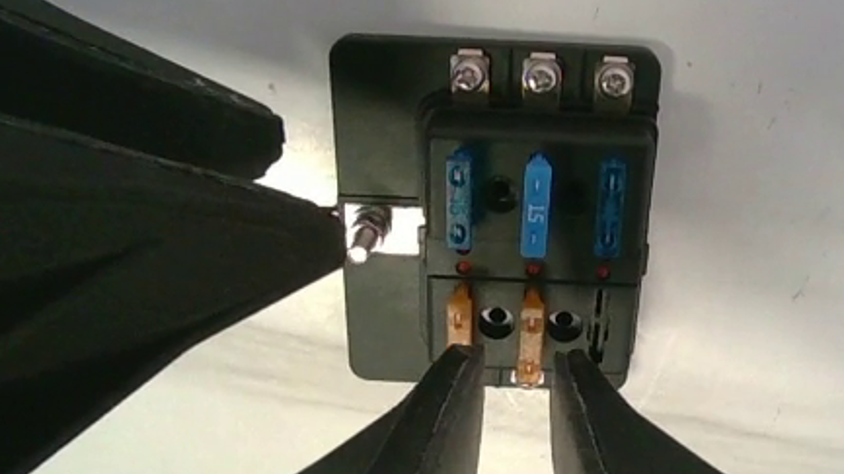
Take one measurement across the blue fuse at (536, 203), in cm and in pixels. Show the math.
Physical size ≈ 2.3 cm
Opposite edges: (533, 258), (539, 153)
Apparent size = √((539 − 533)² + (258 − 153)²) = 105 px
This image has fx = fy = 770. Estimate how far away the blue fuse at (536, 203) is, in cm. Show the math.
Distance = focal length × physical size ÷ apparent size = 770 × 2.3 ÷ 105 = 16.9 cm
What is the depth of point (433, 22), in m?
0.161
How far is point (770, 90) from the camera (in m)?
0.164
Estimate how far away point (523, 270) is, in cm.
16.5
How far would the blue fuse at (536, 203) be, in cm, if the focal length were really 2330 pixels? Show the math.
Distance = focal length × physical size ÷ apparent size = 2330 × 2.3 ÷ 105 = 51.0 cm
